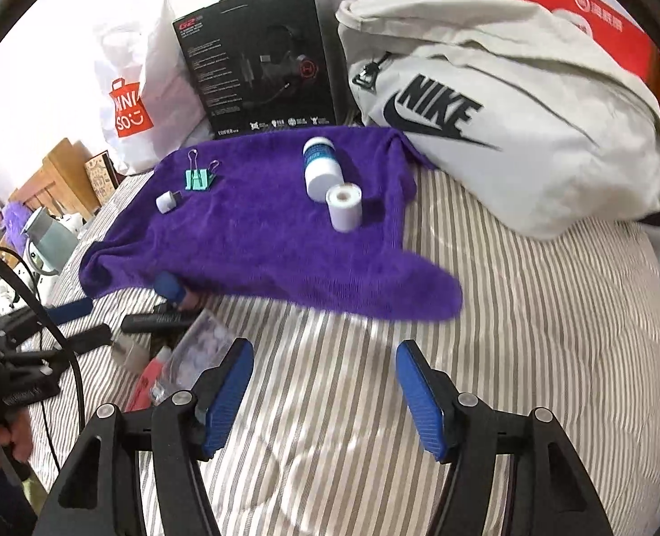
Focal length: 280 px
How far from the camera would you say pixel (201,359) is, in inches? ~7.0 inches
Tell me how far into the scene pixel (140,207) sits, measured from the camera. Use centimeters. ~29.7 centimeters
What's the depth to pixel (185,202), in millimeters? ~314 millimeters
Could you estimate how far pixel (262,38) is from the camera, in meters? ~0.256 meters
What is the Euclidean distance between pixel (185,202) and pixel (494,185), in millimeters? ~347 millimeters
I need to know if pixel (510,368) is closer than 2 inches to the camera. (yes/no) No
